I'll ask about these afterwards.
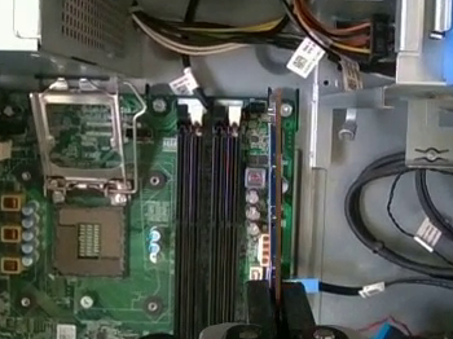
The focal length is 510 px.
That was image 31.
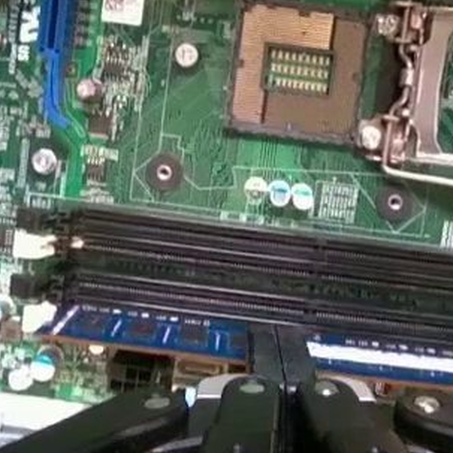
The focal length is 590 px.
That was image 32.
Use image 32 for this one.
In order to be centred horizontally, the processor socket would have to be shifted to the left.
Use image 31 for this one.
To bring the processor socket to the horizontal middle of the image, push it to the right.
